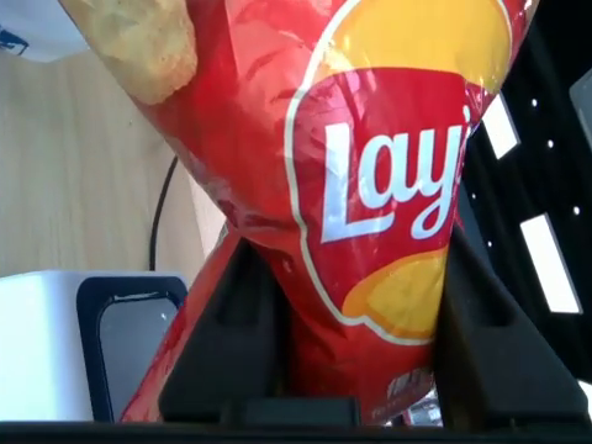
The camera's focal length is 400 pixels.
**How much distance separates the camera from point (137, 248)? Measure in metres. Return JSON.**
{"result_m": 0.315}

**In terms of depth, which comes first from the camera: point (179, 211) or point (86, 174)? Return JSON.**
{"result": "point (86, 174)"}

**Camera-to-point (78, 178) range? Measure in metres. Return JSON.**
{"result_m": 0.260}

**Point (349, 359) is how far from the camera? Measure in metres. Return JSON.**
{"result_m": 0.082}

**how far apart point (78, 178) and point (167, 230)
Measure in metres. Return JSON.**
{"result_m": 0.132}

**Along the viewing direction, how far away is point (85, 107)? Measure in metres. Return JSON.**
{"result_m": 0.294}

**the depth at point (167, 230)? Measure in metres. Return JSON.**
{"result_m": 0.387}

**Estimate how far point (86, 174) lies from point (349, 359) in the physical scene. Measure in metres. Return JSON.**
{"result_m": 0.248}

